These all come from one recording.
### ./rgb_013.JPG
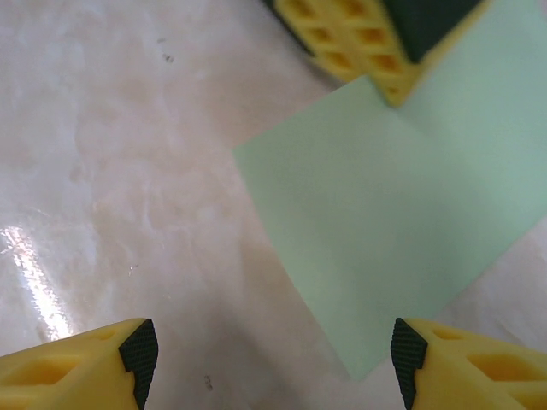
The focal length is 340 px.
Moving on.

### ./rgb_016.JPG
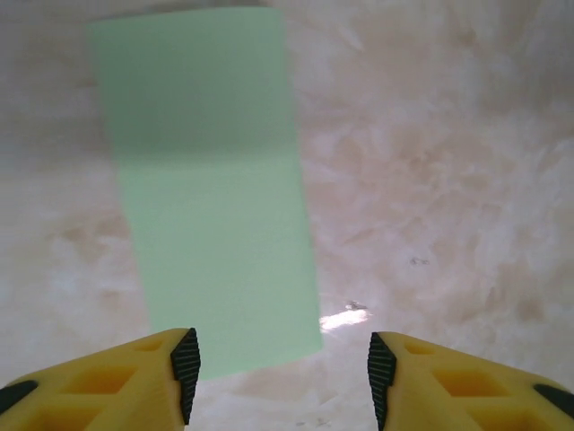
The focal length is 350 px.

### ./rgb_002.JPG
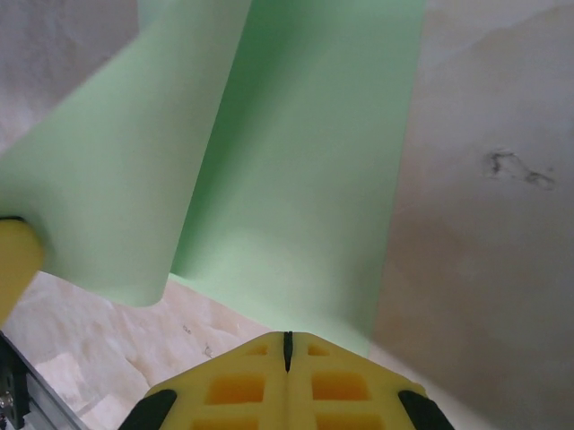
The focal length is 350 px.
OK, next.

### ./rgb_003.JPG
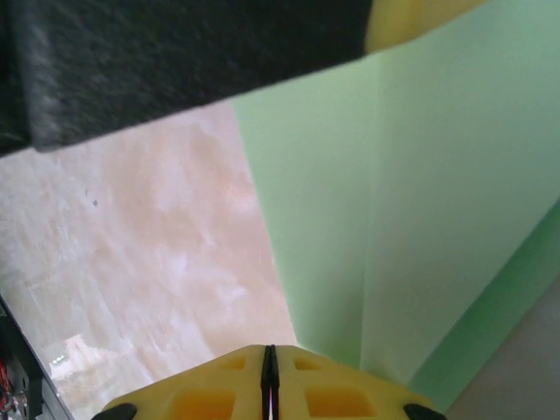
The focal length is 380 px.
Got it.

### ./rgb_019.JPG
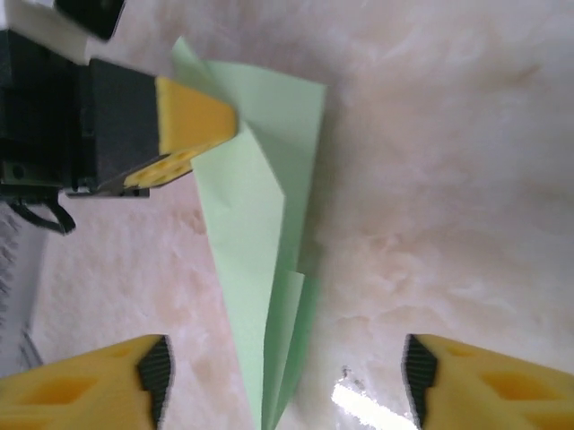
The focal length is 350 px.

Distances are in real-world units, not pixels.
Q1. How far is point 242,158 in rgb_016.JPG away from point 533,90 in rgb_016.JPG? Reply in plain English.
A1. Point 533,90 in rgb_016.JPG lies at a distance from point 242,158 in rgb_016.JPG of about 22.1cm.

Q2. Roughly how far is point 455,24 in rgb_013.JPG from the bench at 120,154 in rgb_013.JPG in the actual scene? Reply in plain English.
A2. distance from point 455,24 in rgb_013.JPG to the bench at 120,154 in rgb_013.JPG is roughly 12.5cm

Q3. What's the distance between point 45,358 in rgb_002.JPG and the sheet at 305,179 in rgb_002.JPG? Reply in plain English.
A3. Measured in 3D, the distance from point 45,358 in rgb_002.JPG to the sheet at 305,179 in rgb_002.JPG is 27.5cm.

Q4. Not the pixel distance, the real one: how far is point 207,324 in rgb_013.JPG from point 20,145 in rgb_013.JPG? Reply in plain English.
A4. The distance from point 207,324 in rgb_013.JPG to point 20,145 in rgb_013.JPG is 10.3cm.

